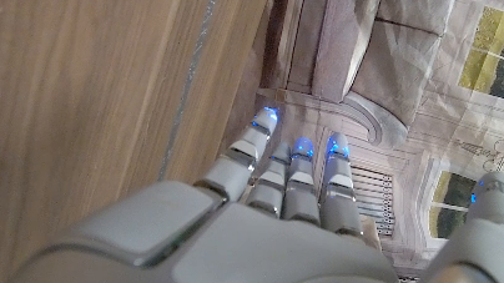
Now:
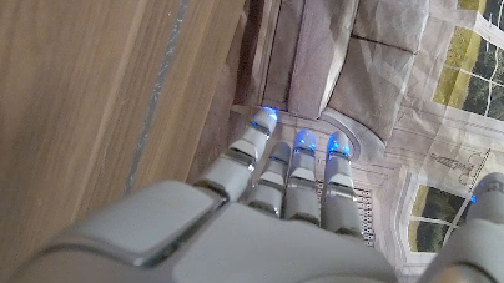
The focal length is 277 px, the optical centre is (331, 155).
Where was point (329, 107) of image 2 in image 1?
[352, 91]
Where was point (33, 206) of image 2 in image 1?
[90, 167]
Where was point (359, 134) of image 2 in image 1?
[382, 118]
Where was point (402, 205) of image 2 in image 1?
[423, 190]
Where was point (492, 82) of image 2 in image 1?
out of view
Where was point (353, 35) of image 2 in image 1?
[378, 18]
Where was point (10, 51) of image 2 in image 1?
[76, 24]
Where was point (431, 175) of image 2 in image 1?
[454, 161]
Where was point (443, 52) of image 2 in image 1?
[470, 35]
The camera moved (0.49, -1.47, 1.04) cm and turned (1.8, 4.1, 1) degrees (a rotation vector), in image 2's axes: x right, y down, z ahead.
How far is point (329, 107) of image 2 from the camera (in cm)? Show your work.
Match in image 1: (352, 91)
Lens distortion: small
With the camera's turn undone = (352, 91) rotated by (-1.8, -4.1, -1) degrees = (331, 100)
Parallax in y = 100 − 107 = -7 px, too small to triangulate
Depth by eye ≈ 62.0 cm
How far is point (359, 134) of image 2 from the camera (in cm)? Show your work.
Match in image 1: (382, 118)
Lens distortion: small
With the camera's turn undone = (382, 118) rotated by (-1.8, -4.1, -1) degrees = (361, 126)
Parallax in y = 126 − 134 = -8 px, too small to triangulate
Depth by eye ≈ 64.6 cm
